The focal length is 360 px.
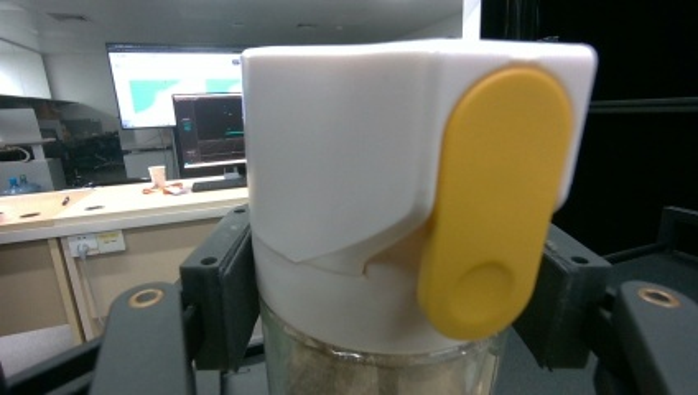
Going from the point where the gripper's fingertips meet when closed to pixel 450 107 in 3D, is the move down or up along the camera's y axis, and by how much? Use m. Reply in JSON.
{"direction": "up", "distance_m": 0.019}

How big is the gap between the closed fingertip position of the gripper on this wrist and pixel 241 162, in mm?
1665

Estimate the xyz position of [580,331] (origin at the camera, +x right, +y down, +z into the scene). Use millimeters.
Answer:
(47, 27, 73)

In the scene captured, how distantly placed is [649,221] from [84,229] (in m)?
1.765

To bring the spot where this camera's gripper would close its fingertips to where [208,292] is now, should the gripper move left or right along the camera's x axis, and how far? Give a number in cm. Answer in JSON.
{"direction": "left", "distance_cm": 3.7}

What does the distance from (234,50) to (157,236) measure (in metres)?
2.837

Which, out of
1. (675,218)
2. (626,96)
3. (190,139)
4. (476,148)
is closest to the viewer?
(476,148)

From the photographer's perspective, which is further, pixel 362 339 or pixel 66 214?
pixel 66 214

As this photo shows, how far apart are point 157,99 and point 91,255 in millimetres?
2746

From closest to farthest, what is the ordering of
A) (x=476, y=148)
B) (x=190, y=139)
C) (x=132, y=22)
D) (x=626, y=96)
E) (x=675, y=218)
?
(x=476, y=148) < (x=675, y=218) < (x=626, y=96) < (x=190, y=139) < (x=132, y=22)

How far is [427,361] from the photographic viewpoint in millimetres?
64

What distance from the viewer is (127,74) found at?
11.211 ft

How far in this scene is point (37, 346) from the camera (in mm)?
1621

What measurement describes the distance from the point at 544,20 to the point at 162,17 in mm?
4239

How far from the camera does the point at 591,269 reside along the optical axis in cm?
6.9

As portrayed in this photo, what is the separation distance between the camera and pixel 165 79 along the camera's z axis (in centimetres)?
349.0

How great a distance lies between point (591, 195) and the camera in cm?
114.2

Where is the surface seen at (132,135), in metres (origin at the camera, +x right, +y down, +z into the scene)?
(-2.179, -0.633, 3.578)

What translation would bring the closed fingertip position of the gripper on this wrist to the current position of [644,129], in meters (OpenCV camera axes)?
(0.778, -0.193, 0.834)

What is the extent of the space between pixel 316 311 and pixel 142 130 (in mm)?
4155

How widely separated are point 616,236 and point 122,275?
1.683 m

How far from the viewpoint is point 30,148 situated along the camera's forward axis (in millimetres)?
3696

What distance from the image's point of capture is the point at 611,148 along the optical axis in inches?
41.08

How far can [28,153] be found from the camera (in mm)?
3672

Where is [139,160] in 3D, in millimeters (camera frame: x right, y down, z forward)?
(-2135, -388, 3618)

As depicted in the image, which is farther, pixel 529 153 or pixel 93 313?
pixel 93 313

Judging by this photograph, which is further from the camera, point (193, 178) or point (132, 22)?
point (132, 22)
